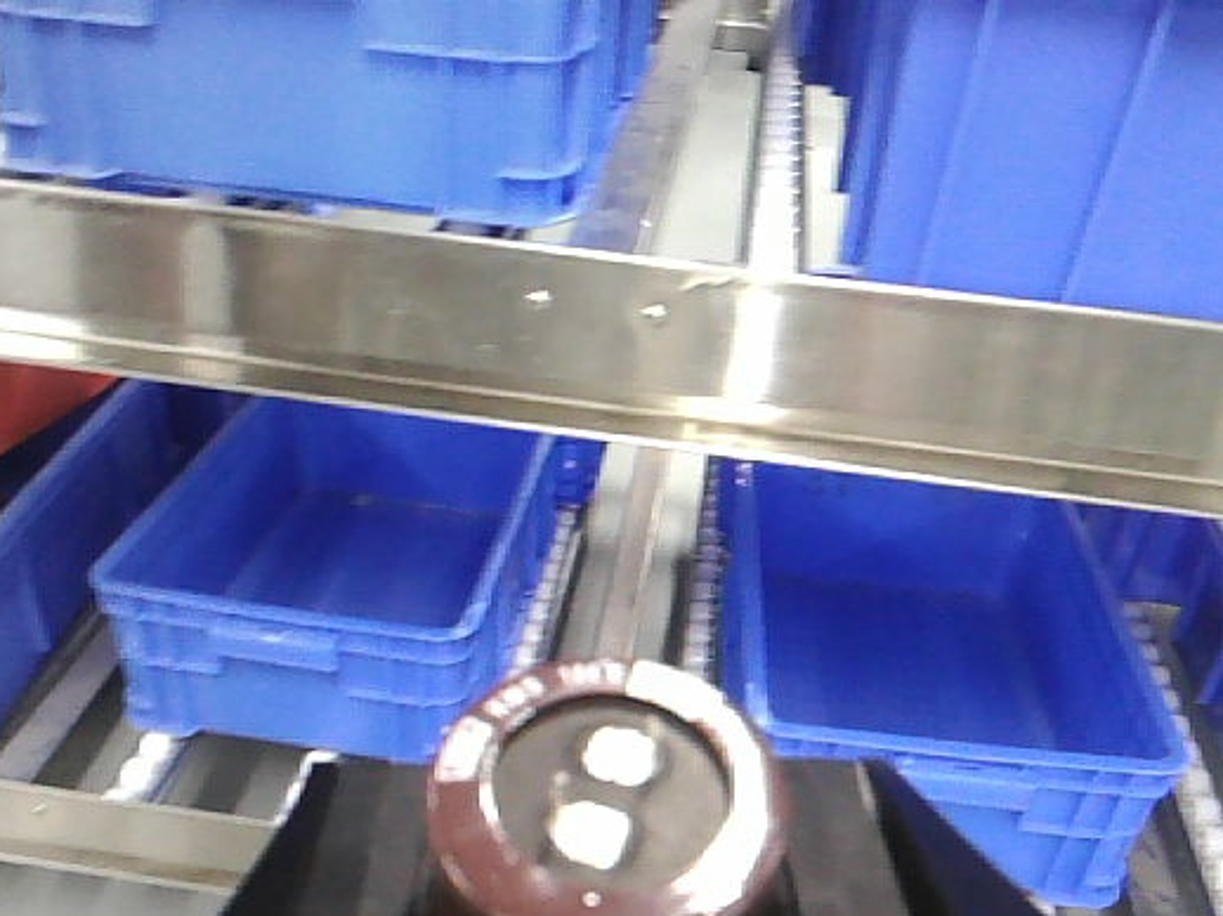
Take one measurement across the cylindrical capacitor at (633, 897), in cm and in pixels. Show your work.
Actual size ≈ 2.5 cm
Opposite edges: (433, 897), (766, 897)
Apparent size = 766 - 433 = 333 px
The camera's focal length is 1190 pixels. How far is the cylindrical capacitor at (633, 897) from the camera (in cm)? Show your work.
Depth = focal length · actual size / apparent size = 1190 · 2.5 / 333 = 8.9 cm
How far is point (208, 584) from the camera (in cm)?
144.0
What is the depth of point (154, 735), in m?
1.328
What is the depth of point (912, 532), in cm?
149.6
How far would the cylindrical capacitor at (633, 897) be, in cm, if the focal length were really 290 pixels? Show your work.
Depth = focal length · actual size / apparent size = 290 · 2.5 / 333 = 2.2 cm
